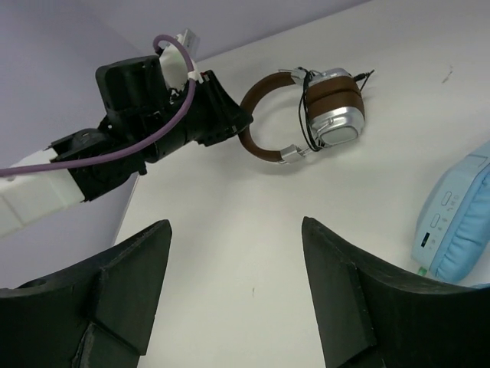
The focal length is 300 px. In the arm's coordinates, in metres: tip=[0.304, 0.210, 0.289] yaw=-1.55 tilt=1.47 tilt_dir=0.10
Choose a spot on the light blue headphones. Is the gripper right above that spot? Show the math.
Light blue headphones: at (453, 222)
Spot straight below the gripper: (388, 306)
Error right in the image ≈ 0.086 m
Error up in the image ≈ 0.041 m
Image right, in the arm's axes = (cos(yaw), sin(yaw)) = (cos(-1.55), sin(-1.55)) = (0.021, -1.000)
Image up, in the arm's axes = (-sin(yaw), cos(yaw)) = (1.000, 0.021)
Move = error right × image right + error up × image up = 0.086 × (0.021, -1.000) + 0.041 × (1.000, 0.021) = (0.043, -0.085) m
New position = tip + move = (0.304, 0.210) + (0.043, -0.085) = (0.347, 0.125) m
Length of the move = √(0.043² + (-0.085)²) = 0.095 m
Lined up (within 0.02 m)? 0.095 ≥ 0.02, so no
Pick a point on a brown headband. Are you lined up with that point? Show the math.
Brown headband: at (329, 95)
Spot straight below the gripper: (388, 306)
Error right in the image ≈ 0.011 m (measured parallel to the ground, though from here the point appears left of the landing spot)
Error up in the image ≈ 0.247 m
Image right, in the arm's axes = (cos(yaw), sin(yaw)) = (cos(-1.55), sin(-1.55)) = (0.021, -1.000)
Image up, in the arm's axes = (-sin(yaw), cos(yaw)) = (1.000, 0.021)
Move = error right × image right + error up × image up = 0.011 × (0.021, -1.000) + 0.247 × (1.000, 0.021) = (0.247, -0.006) m
New position = tip + move = (0.304, 0.210) + (0.247, -0.006) = (0.551, 0.204) m
Length of the move = √(0.247² + (-0.006)²) = 0.247 m
Lined up (within 0.02 m)? 0.247 ≥ 0.02, so no
